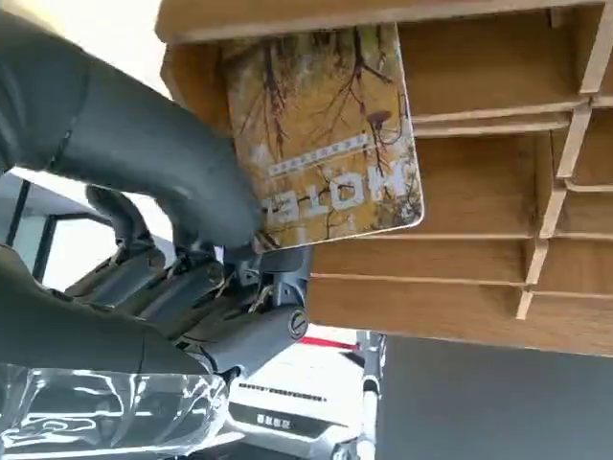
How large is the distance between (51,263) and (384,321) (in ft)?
12.659

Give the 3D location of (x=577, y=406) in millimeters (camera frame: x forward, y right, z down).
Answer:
(246, 153, 101)

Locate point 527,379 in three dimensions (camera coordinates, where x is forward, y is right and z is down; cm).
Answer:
(25.8, 13.2, 9.0)

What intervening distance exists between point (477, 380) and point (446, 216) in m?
0.151

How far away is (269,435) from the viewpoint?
7.657 m

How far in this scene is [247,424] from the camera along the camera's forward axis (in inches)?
309.11

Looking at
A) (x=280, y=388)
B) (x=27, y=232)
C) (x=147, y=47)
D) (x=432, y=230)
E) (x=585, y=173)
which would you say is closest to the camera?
(x=585, y=173)

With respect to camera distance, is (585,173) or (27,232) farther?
(27,232)

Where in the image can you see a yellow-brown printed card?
(327,144)

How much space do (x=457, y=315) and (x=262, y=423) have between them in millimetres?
8419

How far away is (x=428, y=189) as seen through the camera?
17.4 centimetres

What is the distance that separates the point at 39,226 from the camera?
3524 millimetres

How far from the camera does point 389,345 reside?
0.298 m

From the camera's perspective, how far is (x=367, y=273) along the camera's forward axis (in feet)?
0.642

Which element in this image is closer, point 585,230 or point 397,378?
point 585,230

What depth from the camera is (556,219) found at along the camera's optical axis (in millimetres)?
144

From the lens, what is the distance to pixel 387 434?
272 millimetres

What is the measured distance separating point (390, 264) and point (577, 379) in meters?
0.149
